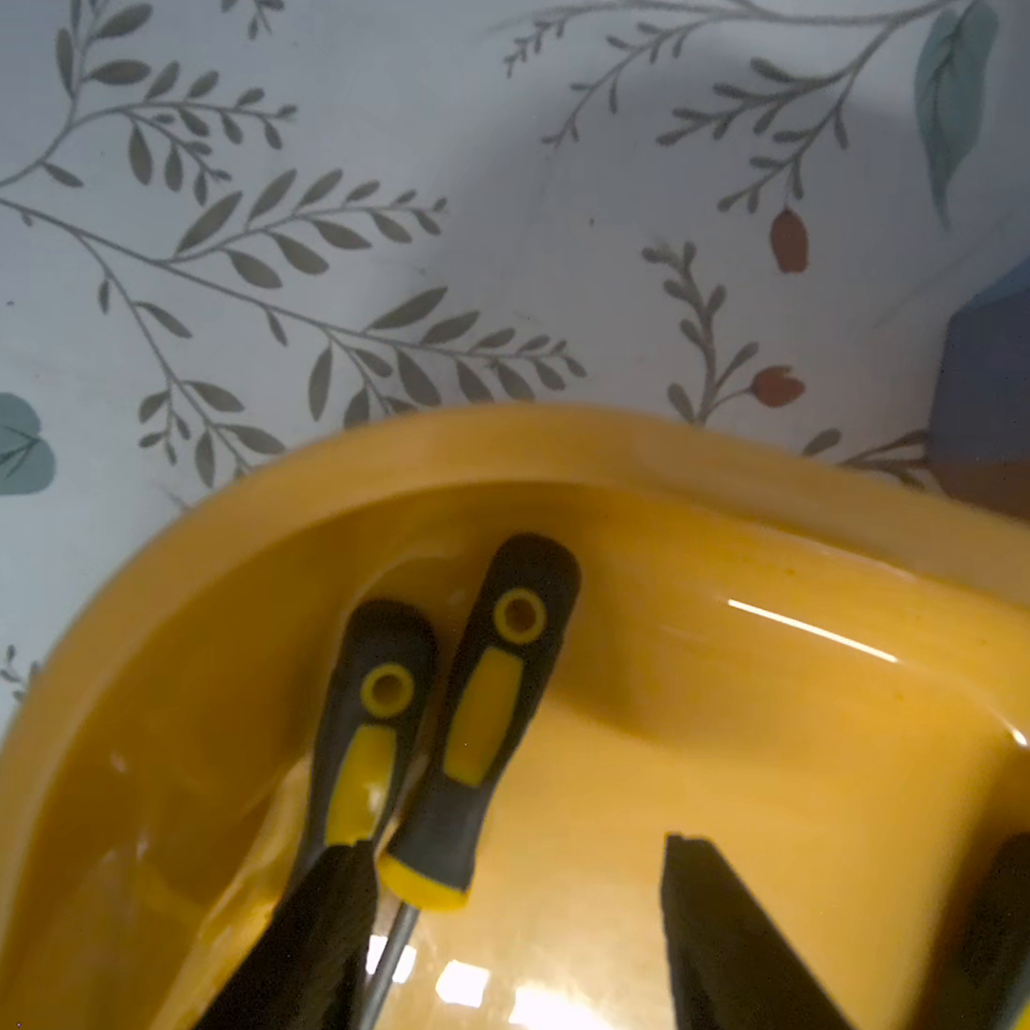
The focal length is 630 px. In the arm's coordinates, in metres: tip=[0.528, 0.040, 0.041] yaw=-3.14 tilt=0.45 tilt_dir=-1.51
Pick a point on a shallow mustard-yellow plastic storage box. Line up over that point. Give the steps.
Shallow mustard-yellow plastic storage box: at (863, 678)
Spot straight below the gripper: (513, 803)
Error right in the picture ≈ 0.063 m
Error up in the picture ≈ 0.023 m
Picture right, in the arm's axes = (cos(yaw), sin(yaw)) = (cos(-3.14), sin(-3.14)) = (-1.000, -0.002)
Picture up, in the arm's axes = (-sin(yaw), cos(yaw)) = (0.002, -1.000)
Move = error right × picture right + error up × picture up = 0.063 × (-1.000, -0.002) + 0.023 × (0.002, -1.000) = (-0.063, -0.023) m
New position = tip + move = (0.528, 0.040) + (-0.063, -0.023) = (0.465, 0.017) m
Length of the move = √((-0.063)² + (-0.023)²) = 0.067 m
Lined up before the move (within 0.02 m)? 0.067 ≥ 0.02, so no
